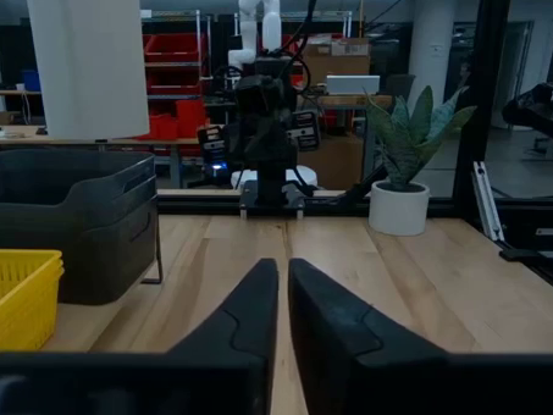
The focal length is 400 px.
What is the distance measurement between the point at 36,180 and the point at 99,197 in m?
0.190

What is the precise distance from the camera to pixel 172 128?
2.242 metres

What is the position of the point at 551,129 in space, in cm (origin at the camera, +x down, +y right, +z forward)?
(-14.5, 51.2, 76.5)

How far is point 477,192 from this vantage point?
0.718 meters

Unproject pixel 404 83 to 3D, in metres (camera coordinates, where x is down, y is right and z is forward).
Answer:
(-1.039, 1.070, 3.388)

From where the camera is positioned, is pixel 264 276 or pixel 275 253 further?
pixel 275 253

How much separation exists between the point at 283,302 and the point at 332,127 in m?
2.271

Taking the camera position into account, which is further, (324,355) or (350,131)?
(350,131)

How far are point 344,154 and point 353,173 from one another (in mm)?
136

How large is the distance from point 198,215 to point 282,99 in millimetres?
300

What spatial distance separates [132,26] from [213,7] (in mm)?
3580

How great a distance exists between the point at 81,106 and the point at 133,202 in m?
0.243

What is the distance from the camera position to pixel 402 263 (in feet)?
1.921

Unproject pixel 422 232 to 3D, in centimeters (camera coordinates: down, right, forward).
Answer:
(4.4, 25.5, 70.7)

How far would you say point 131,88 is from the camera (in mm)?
598

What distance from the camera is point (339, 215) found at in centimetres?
78.3

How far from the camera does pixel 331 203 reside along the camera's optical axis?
781 mm

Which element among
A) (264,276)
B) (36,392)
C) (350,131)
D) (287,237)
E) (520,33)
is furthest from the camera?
(520,33)

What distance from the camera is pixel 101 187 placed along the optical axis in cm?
36.1

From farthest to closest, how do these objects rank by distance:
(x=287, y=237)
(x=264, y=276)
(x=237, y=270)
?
(x=287, y=237), (x=237, y=270), (x=264, y=276)

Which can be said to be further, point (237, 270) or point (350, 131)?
point (350, 131)

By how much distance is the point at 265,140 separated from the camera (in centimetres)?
55.6

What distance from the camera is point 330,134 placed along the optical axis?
2.598 metres
